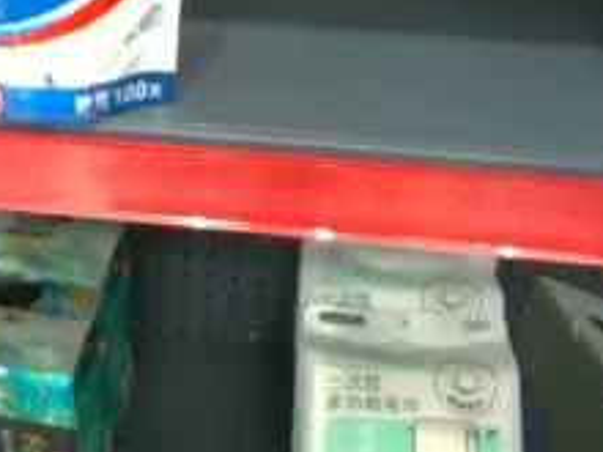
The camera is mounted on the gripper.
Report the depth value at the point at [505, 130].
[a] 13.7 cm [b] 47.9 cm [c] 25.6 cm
[b]
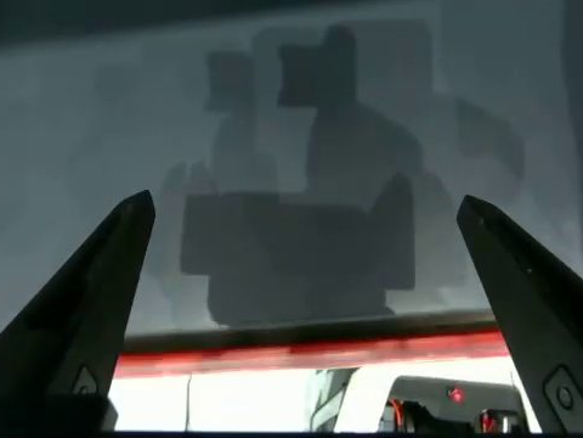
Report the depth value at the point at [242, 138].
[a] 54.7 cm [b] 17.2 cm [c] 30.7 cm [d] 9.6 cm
[b]
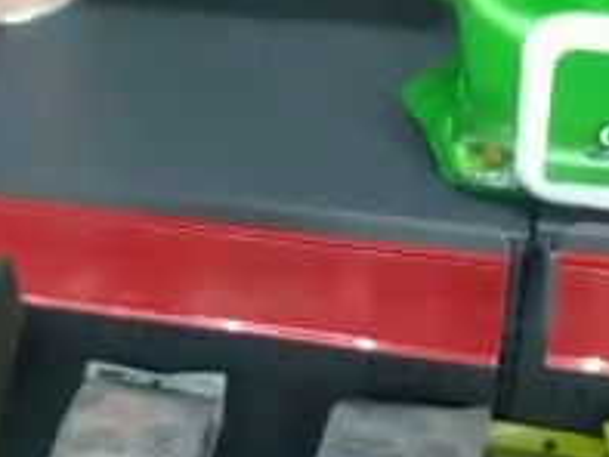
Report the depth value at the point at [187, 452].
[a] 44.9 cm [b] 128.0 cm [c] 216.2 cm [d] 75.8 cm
[d]
